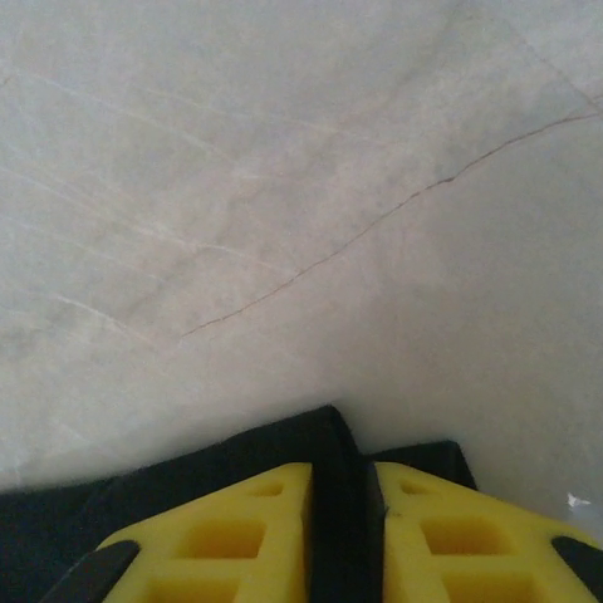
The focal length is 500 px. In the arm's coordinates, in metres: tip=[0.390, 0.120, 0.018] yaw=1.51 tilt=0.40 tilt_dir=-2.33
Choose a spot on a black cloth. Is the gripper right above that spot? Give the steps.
Black cloth: pixel (8, 545)
Going straight down, the gripper lands at: (344, 483)
Offset right in the image ≈ -0.101 m
Offset up in the image ≈ -0.040 m
Image right, in the arm's axes = (cos(yaw), sin(yaw)) = (cos(1.51), sin(1.51)) = (0.061, 0.998)
Image up, in the arm's axes = (-sin(yaw), cos(yaw)) = (-0.998, 0.061)
Move = offset right * image right + offset up * image up = -0.101 * (0.061, 0.998) + (-0.040) * (-0.998, 0.061) = (0.034, -0.103) m
Target = tip + move = (0.390, 0.120) + (0.034, -0.103) = (0.424, 0.017) m
Length of the move = sqrt(0.034^2 + (-0.103)^2) = 0.108 m
Lined up (within 0.02 m)? 0.108 >= 0.02, so no
